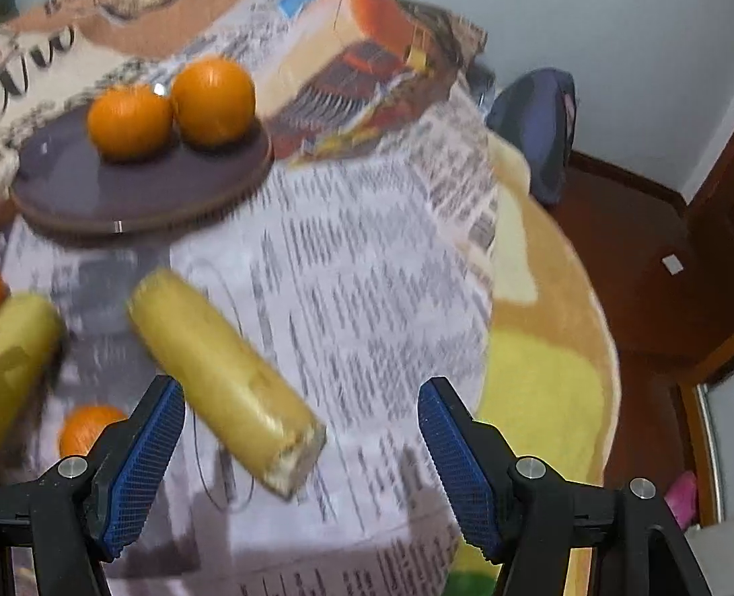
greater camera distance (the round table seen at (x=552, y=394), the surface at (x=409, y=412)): The round table seen at (x=552, y=394).
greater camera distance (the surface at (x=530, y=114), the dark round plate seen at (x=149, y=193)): The surface at (x=530, y=114).
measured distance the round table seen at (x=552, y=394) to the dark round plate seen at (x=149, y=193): 28 cm.
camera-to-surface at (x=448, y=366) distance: 21 cm.
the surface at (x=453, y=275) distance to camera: 25 cm.
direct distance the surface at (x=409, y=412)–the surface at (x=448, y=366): 4 cm.
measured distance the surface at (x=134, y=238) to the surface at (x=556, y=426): 27 cm.
